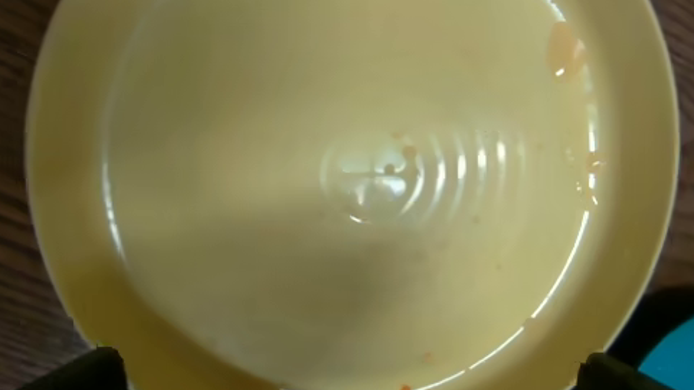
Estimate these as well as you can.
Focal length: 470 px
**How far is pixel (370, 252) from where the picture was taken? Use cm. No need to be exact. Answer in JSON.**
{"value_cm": 16}

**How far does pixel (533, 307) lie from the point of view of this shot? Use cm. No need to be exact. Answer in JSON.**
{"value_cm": 17}

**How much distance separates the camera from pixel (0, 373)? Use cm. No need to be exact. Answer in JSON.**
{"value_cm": 15}

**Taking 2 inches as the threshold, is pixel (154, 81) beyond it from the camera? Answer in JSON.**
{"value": true}

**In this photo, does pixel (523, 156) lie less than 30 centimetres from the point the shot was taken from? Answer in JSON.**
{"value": true}

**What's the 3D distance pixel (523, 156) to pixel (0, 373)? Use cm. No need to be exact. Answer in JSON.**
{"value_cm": 19}

